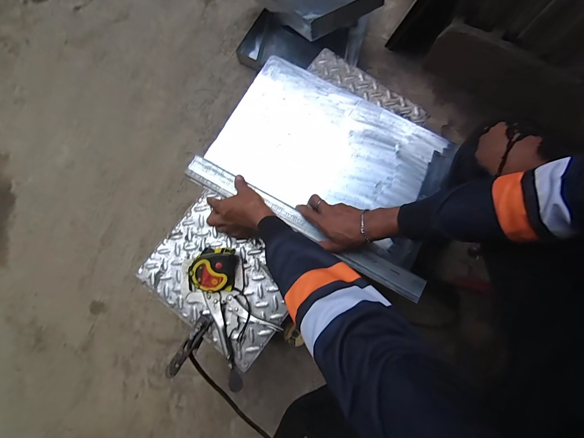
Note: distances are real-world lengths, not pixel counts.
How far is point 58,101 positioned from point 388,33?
1232 millimetres

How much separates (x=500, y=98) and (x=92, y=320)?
148.4cm

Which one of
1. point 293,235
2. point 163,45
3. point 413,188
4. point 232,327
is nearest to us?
point 293,235

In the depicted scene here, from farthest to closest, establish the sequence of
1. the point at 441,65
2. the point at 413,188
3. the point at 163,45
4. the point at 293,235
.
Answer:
the point at 163,45 → the point at 441,65 → the point at 413,188 → the point at 293,235

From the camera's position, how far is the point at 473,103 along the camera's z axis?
96.4 centimetres

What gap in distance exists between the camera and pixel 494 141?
1.281ft

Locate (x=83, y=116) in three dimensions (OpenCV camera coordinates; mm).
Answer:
(-732, -360, 969)

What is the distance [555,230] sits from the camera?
1.043 ft

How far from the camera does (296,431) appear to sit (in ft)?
1.173

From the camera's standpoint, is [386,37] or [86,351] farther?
[386,37]

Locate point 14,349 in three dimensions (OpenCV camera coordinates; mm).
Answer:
(-821, 386, 816)

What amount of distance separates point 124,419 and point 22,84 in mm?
1216

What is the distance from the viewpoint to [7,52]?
107.3 cm

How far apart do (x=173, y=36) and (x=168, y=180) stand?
57.9 centimetres

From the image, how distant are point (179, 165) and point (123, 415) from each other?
76.3cm

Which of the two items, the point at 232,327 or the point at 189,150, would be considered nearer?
the point at 232,327

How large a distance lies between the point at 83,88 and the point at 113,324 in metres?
0.816

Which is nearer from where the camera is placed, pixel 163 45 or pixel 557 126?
pixel 557 126

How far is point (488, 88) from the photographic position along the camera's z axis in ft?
2.984

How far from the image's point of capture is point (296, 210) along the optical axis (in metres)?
0.556

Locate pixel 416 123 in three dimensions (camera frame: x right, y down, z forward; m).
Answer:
(0.285, -0.218, 0.629)

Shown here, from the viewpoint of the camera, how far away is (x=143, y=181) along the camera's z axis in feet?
3.076

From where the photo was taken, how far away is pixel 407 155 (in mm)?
623
